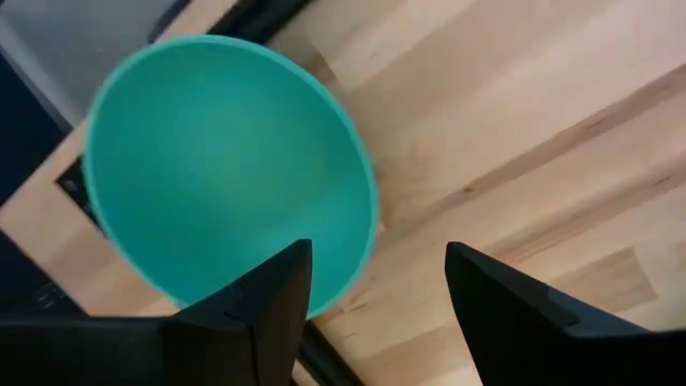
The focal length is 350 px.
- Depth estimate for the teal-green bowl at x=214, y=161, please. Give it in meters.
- 0.232 m
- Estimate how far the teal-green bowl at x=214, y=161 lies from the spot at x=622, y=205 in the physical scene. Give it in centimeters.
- 25.5 cm
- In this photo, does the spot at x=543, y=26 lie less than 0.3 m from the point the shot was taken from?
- Yes
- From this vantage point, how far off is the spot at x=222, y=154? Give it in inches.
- 9.1 in
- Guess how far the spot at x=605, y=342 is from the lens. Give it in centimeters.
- 4.9 cm
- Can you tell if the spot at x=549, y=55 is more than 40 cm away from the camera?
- No
